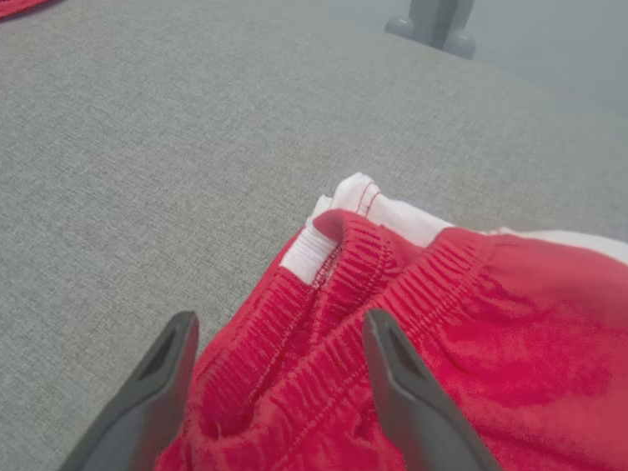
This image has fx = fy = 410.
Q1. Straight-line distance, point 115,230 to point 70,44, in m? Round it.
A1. 0.16 metres.

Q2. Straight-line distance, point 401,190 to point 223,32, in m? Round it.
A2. 0.17 metres.

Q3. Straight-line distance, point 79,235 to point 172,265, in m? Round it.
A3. 0.04 metres.

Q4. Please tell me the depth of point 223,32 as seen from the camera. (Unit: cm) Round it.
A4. 27 centimetres.

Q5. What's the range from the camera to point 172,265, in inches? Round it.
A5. 6 inches.

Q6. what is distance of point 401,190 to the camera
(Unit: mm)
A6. 196 millimetres.

